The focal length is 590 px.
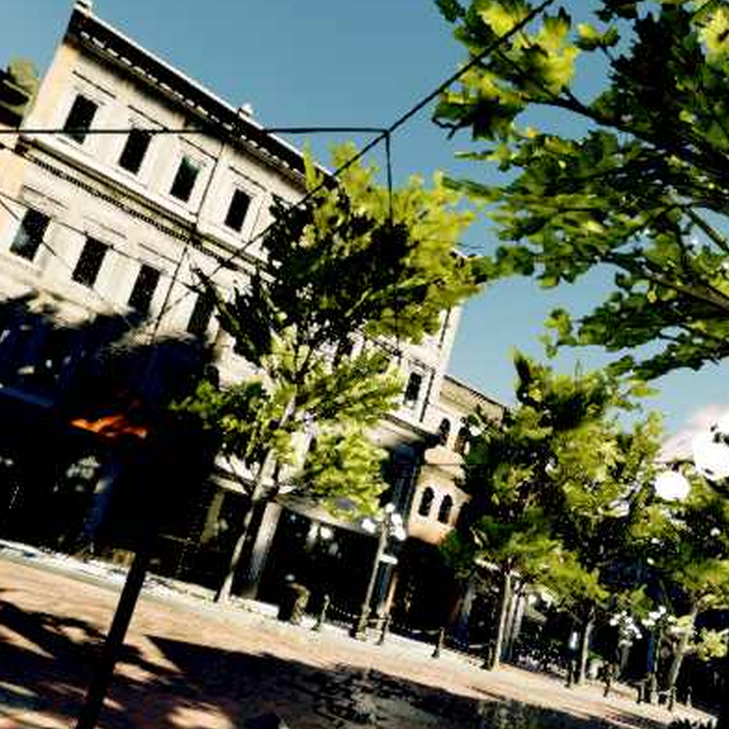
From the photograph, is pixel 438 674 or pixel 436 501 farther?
pixel 436 501

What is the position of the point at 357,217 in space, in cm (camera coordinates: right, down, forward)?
(-23, -309, 1341)

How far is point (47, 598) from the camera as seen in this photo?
8.90m

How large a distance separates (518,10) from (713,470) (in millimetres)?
3461

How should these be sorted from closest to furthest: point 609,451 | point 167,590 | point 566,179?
point 566,179 < point 167,590 < point 609,451

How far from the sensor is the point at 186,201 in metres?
18.7

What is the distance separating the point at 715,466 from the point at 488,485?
15159 millimetres

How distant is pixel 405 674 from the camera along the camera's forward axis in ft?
40.0

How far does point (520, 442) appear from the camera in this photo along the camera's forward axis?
18.0 metres

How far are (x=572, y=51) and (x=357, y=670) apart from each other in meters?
10.3

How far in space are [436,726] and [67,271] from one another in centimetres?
1461

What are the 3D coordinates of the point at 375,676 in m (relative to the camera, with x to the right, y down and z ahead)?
(0.20, 6.00, 10.79)

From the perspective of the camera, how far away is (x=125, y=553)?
15814 mm

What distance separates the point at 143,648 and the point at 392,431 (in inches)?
566

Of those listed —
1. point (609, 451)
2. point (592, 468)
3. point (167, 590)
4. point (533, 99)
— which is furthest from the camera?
point (609, 451)

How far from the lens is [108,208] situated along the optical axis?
56.1 ft

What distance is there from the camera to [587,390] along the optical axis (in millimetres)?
18818

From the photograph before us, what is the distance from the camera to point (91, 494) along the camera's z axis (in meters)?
15.7

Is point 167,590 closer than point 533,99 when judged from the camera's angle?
No

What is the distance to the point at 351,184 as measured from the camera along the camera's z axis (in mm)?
13590

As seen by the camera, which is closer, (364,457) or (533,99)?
(533,99)

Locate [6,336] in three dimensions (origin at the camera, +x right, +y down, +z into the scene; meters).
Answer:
(-9.45, -0.68, 15.12)

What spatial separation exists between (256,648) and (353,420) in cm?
576
